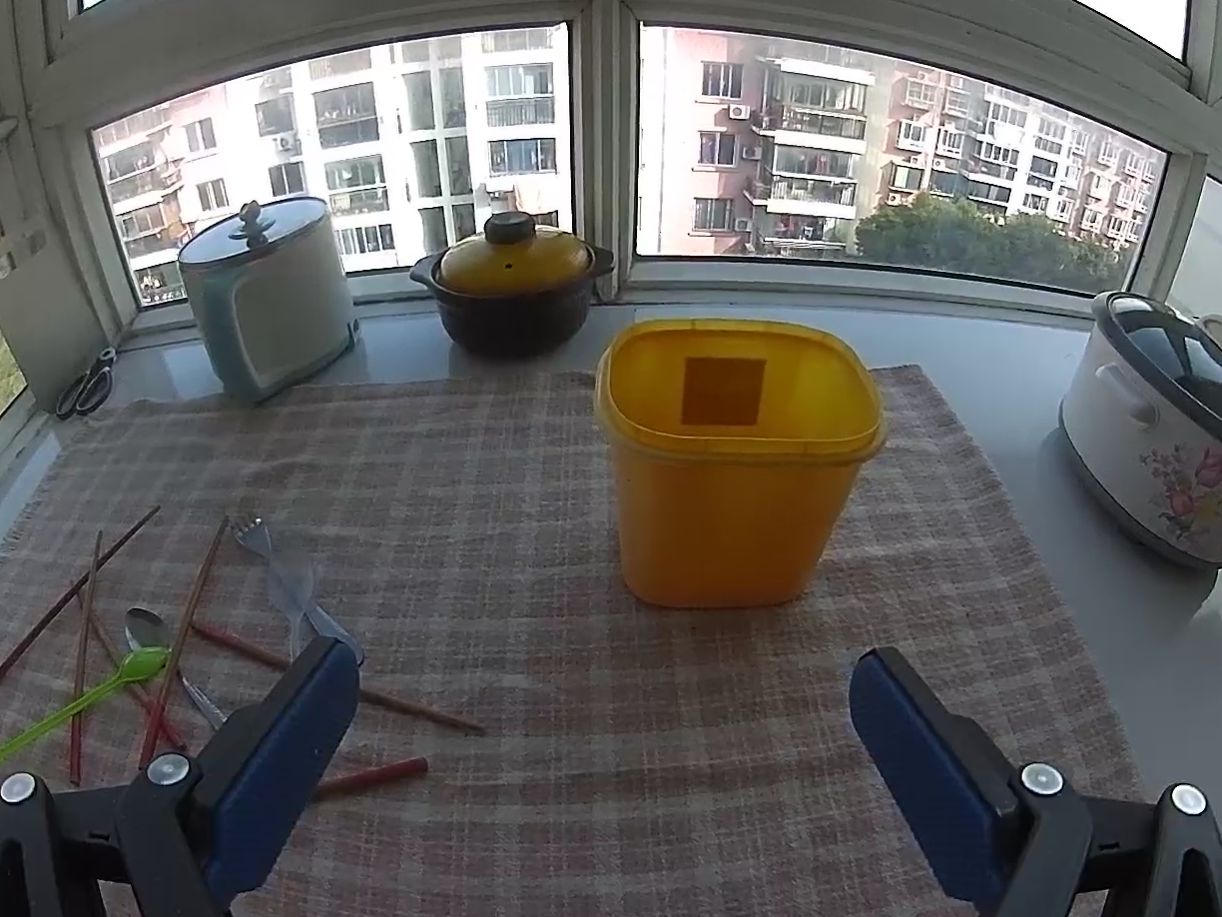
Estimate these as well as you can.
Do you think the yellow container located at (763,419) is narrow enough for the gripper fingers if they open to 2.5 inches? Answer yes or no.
No.
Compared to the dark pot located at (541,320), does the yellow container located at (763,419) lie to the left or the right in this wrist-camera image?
Right.
